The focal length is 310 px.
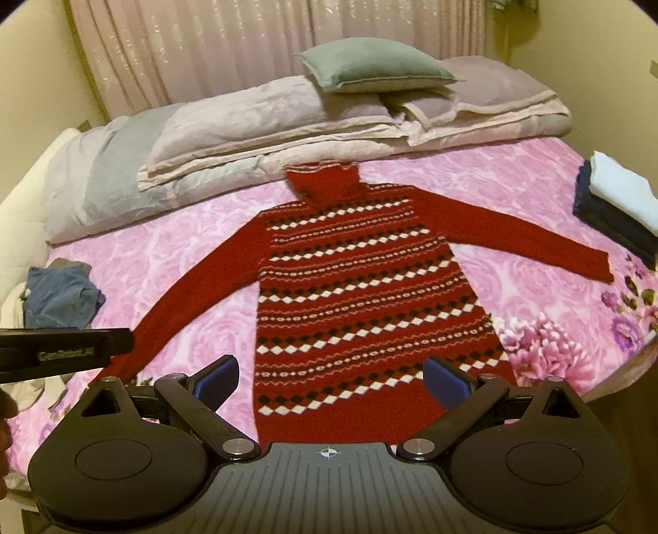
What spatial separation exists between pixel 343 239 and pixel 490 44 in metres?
2.19

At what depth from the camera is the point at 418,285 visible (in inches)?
21.42

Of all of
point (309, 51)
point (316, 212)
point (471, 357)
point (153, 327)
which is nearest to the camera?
point (471, 357)

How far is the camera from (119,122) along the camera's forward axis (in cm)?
92.3

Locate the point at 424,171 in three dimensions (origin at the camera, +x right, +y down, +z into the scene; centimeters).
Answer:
(25.8, -30.8, 77.1)

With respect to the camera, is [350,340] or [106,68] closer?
[350,340]

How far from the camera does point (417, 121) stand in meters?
0.76

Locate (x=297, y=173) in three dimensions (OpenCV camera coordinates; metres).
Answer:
(-0.081, -0.286, 0.753)

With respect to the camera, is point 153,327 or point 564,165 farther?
point 564,165

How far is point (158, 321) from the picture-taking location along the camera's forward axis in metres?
0.56

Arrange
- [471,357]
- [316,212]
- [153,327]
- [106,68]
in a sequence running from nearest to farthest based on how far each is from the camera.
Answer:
[471,357] < [153,327] < [316,212] < [106,68]

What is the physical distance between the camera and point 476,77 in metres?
0.80

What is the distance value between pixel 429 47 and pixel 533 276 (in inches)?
71.70

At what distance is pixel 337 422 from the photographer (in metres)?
0.42

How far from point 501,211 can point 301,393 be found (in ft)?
2.00

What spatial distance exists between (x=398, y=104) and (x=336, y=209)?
407mm

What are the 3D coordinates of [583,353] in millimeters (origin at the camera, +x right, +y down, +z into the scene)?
(466, 126, 412)

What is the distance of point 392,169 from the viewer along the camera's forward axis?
0.78 meters

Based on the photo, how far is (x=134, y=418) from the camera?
6.0 centimetres

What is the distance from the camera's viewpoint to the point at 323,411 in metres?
0.43

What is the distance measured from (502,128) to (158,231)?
110.0 cm

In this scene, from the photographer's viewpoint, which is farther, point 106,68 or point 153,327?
point 106,68

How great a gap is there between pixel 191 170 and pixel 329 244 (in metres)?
0.46
